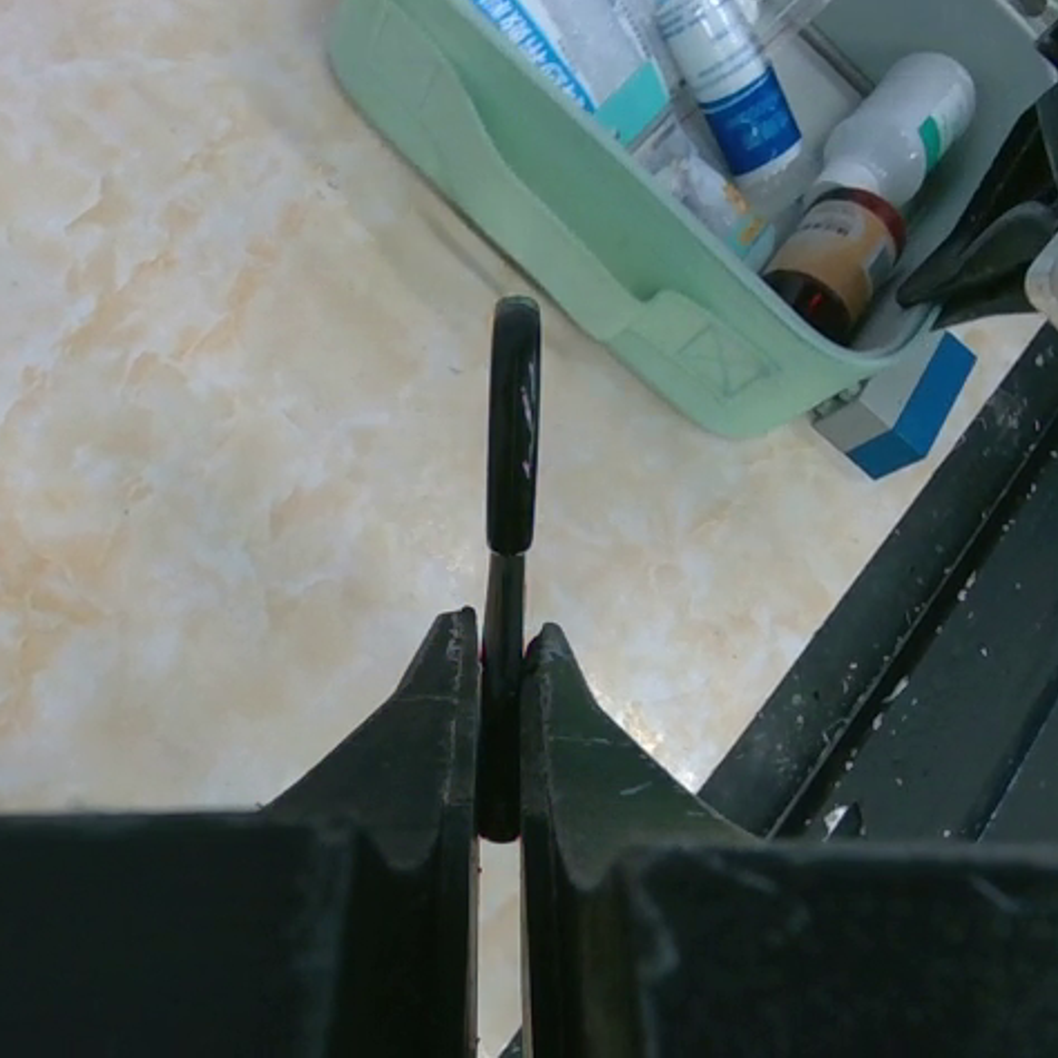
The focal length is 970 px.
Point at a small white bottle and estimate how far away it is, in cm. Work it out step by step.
Location: (905, 126)
Endpoints: (860, 105), (936, 163)
Size in pixels = √((936 - 860)² + (163 - 105)²) = 96 px
Physical size ≈ 4.1 cm
Distance from the camera = focal length × physical size / size in pixels = 970 × 4.1 / 96 = 41.4 cm
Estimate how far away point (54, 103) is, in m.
0.35
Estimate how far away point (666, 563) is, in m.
0.38
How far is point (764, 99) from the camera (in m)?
0.41
